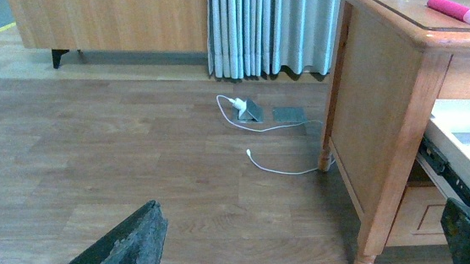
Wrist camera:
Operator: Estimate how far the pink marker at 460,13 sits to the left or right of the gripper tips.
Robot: Roughly 237 millimetres to the right.
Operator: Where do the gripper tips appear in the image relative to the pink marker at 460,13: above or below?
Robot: The gripper tips appear below the pink marker at 460,13 in the image.
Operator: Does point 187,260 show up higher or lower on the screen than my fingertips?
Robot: In the image, point 187,260 appears lower than the fingertips.
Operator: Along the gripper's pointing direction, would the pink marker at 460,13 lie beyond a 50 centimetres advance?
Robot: no
